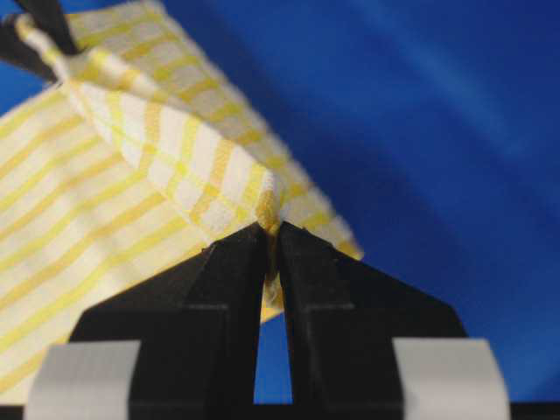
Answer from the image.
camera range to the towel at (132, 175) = 241 mm
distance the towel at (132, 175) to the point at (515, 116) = 158 mm
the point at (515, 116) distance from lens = 223 mm
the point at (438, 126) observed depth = 228 mm
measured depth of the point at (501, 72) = 230 mm
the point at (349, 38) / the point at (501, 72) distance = 64 mm
